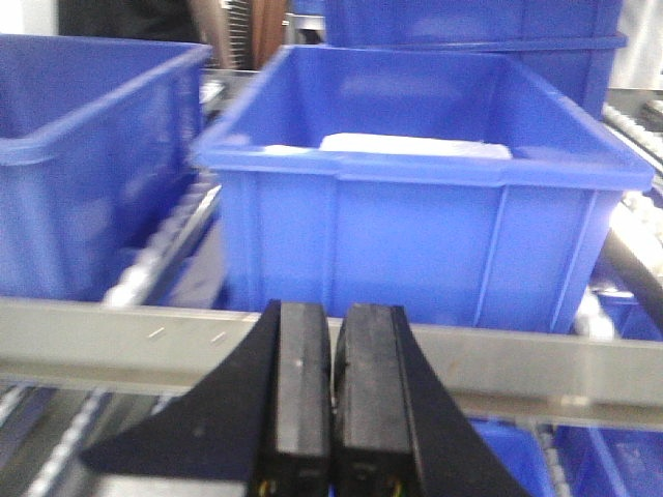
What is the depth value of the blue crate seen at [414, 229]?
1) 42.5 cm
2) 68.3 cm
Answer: 1
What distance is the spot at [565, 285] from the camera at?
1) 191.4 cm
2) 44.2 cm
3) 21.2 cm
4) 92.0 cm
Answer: 2
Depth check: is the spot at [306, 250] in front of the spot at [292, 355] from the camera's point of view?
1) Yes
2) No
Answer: 2
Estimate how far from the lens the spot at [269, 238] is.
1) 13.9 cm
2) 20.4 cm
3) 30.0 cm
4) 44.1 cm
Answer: 4
